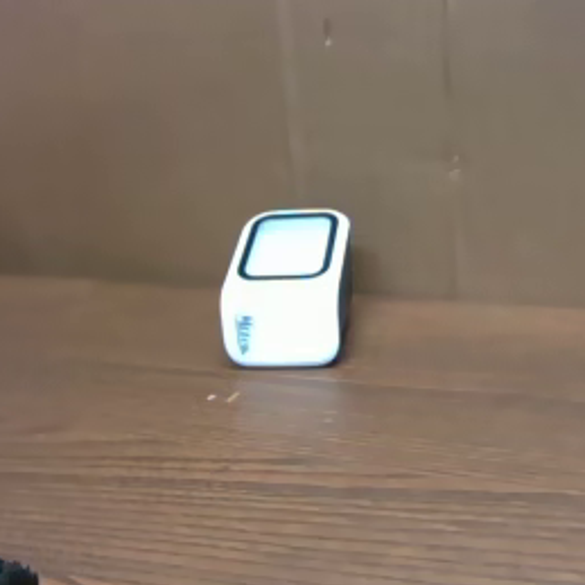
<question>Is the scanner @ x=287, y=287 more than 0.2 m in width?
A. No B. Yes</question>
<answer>A</answer>
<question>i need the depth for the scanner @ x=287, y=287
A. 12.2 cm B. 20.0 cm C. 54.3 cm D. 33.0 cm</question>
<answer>C</answer>
